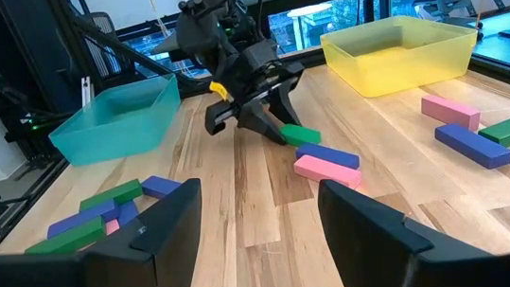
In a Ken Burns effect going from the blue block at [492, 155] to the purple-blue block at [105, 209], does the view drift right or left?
left
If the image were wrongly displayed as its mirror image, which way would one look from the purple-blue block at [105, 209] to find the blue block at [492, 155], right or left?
left
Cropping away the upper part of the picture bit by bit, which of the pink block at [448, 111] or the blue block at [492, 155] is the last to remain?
the blue block
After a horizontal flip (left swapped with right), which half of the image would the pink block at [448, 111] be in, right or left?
left
